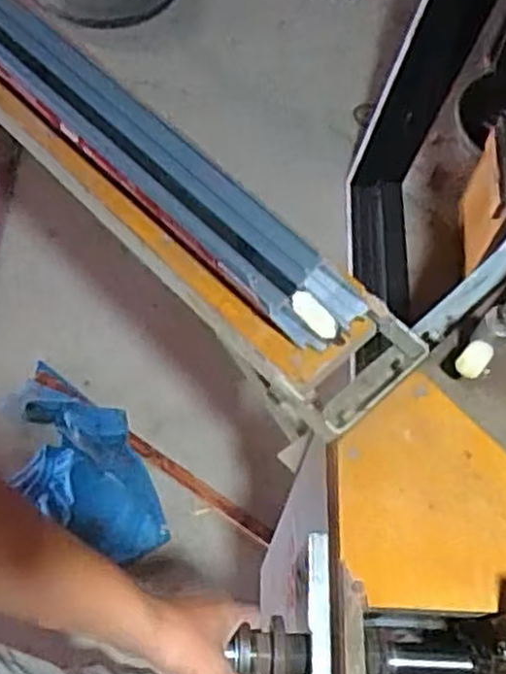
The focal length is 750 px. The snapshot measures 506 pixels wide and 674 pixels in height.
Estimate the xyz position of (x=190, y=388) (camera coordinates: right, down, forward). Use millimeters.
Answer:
(-139, 118, 1657)

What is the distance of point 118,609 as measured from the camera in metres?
0.545

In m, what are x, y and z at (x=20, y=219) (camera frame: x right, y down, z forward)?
(-0.584, -0.290, 1.889)

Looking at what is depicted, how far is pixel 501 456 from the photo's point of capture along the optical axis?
25.51 inches

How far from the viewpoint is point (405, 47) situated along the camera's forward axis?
1.596 m

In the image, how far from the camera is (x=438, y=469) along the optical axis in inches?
25.03

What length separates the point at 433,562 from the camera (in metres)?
0.603

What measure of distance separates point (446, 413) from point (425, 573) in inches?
5.64

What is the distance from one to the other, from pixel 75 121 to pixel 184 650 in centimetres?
48.6

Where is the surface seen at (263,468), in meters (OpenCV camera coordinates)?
(0.020, 0.268, 1.506)

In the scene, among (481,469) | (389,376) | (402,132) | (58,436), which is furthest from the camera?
(402,132)

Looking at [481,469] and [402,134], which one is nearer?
[481,469]

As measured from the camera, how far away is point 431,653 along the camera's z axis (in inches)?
24.89

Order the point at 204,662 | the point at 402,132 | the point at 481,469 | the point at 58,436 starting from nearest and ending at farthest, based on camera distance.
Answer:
the point at 204,662 < the point at 481,469 < the point at 58,436 < the point at 402,132

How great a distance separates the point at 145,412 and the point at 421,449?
41.66 inches

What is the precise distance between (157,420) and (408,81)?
0.898m

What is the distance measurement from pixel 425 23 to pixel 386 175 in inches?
15.66

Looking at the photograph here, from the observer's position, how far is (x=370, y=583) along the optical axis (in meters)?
0.593

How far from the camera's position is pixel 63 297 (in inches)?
71.17

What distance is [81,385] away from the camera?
1.666 meters

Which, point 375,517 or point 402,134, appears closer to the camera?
point 375,517

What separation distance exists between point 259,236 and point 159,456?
97.3cm

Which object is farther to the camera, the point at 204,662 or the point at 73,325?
the point at 73,325
